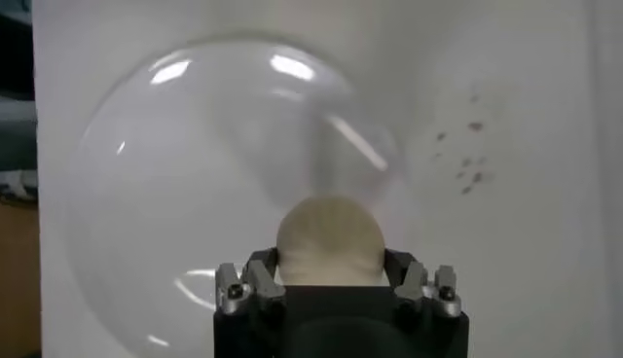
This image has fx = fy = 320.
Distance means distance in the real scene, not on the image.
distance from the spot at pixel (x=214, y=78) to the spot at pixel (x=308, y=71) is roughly 3.6 in
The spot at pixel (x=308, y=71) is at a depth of 12.3 in.
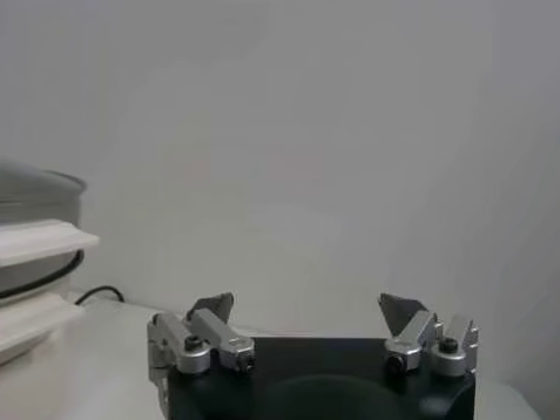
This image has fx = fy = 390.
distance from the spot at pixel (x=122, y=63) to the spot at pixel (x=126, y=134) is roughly 4.3 in
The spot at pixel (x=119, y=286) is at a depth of 25.7 in.
